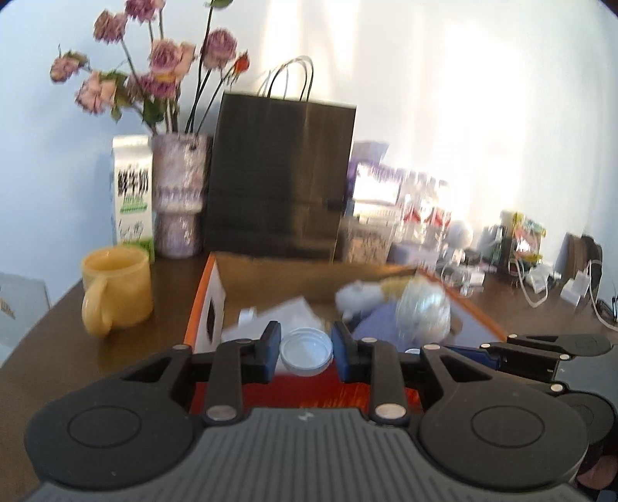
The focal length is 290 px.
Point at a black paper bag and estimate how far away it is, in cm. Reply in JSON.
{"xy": [282, 173], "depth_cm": 51.4}
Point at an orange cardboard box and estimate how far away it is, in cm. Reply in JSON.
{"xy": [204, 301], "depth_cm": 27.6}
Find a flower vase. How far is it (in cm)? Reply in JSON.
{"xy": [177, 200], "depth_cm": 48.4}
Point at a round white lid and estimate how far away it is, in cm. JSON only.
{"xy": [306, 353], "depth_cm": 13.6}
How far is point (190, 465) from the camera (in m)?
0.04
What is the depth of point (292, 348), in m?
0.14
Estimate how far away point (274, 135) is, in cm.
49.1
